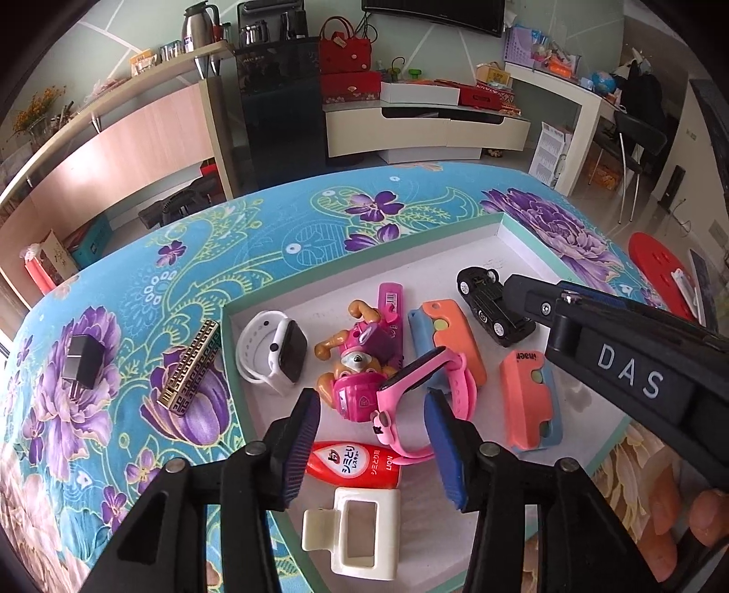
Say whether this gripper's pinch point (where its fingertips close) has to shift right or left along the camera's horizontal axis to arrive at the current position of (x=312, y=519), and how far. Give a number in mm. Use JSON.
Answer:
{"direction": "left", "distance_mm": 27}

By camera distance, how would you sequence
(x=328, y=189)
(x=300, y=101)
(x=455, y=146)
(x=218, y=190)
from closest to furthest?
(x=328, y=189) → (x=300, y=101) → (x=218, y=190) → (x=455, y=146)

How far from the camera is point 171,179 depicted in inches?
41.02

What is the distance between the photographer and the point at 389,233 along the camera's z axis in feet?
0.906

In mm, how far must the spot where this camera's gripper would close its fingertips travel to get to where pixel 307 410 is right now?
40

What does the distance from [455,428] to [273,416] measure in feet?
0.421

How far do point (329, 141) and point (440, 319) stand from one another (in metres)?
1.184

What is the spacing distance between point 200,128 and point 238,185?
14.23 inches

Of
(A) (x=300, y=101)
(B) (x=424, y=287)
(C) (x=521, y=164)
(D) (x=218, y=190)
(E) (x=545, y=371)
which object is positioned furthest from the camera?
(C) (x=521, y=164)

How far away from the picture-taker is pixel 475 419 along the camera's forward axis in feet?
0.548

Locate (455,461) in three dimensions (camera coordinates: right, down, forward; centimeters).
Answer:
(2.5, 4.0, 7.1)

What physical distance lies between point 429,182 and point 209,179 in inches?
43.60

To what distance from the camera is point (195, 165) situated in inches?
41.13

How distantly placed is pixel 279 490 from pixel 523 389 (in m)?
0.154

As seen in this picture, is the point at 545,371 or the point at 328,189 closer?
the point at 545,371

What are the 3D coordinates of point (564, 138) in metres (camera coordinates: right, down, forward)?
(1.098, -1.034, 1.036)

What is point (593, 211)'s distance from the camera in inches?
51.14

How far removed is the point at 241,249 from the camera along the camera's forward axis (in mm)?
260

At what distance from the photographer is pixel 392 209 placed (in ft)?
0.978

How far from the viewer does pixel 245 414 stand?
15.3cm

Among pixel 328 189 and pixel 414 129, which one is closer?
pixel 328 189

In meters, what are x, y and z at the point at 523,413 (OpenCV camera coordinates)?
(0.094, 0.057, 0.147)

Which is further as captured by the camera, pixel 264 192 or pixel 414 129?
pixel 414 129

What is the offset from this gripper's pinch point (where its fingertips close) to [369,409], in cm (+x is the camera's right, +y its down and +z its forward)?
(0.0, 1.2, 1.3)

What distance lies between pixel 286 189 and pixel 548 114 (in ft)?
7.606

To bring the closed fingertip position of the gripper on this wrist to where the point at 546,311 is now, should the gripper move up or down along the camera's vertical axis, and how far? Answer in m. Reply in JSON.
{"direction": "up", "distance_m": 0.039}

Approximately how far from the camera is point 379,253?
0.751ft
